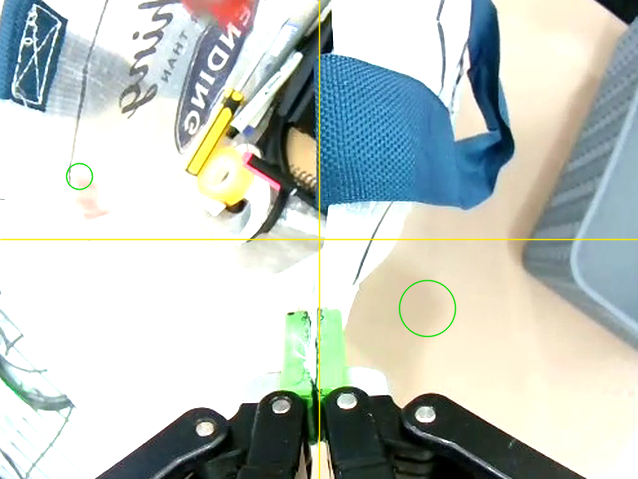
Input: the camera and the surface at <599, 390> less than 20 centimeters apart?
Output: no
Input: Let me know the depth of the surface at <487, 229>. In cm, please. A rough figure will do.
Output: 39 centimeters
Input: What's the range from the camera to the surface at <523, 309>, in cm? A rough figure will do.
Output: 39 centimeters
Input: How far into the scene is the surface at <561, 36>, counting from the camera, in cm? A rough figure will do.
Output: 39 centimeters
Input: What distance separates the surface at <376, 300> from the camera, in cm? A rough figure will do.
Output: 40 centimeters
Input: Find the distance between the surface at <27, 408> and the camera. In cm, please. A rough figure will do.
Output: 56 centimeters
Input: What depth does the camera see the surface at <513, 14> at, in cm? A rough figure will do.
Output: 39 centimeters
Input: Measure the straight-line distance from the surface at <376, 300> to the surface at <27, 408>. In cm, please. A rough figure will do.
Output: 54 centimeters
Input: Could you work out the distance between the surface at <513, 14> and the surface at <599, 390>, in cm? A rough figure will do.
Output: 37 centimeters
